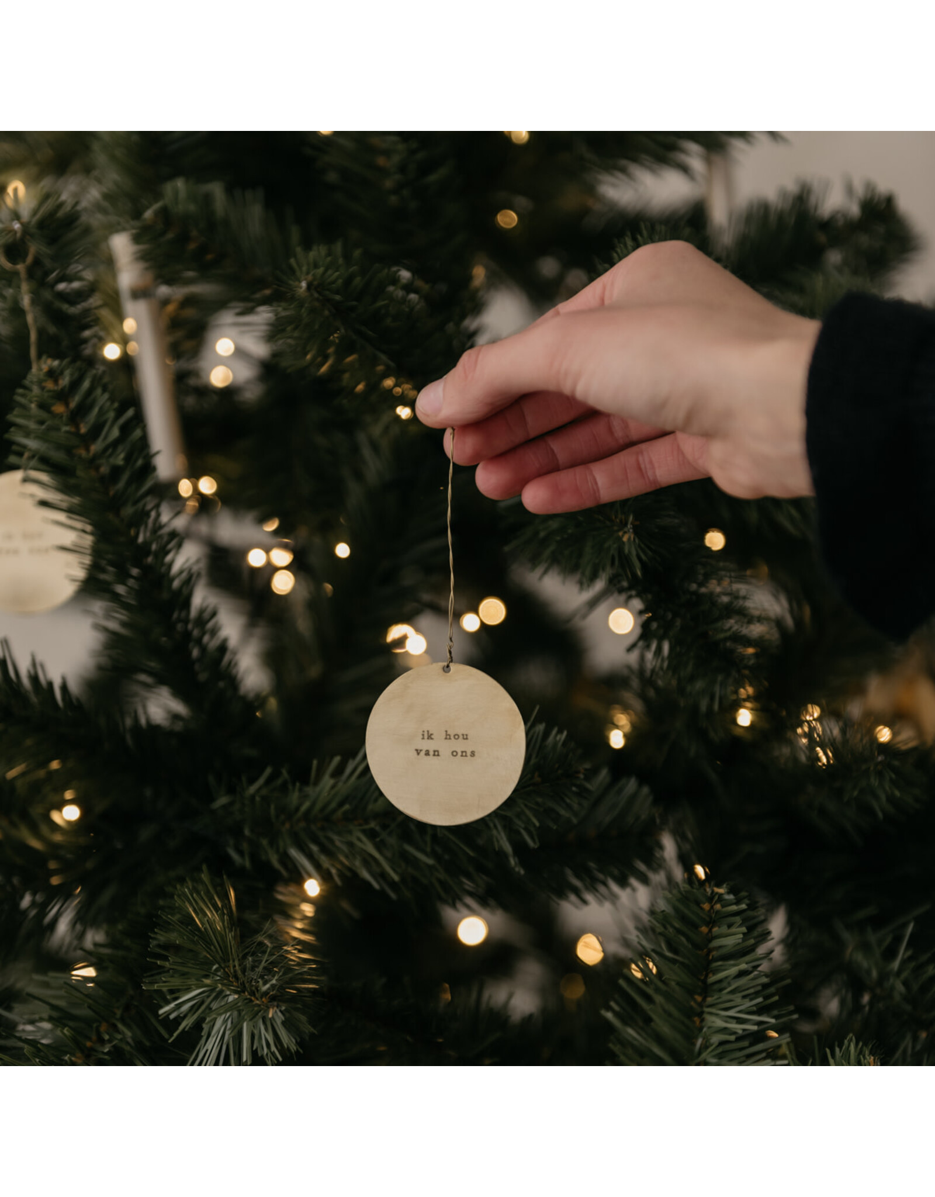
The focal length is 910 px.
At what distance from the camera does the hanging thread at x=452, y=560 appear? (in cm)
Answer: About 33.0 cm.
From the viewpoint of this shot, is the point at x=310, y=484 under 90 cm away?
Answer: yes
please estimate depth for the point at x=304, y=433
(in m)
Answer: About 0.435 m.
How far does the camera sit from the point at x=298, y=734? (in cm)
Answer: That's 36.6 cm.
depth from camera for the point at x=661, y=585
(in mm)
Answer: 335 mm.
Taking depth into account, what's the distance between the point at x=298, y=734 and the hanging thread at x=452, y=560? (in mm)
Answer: About 100 mm, straight-line.
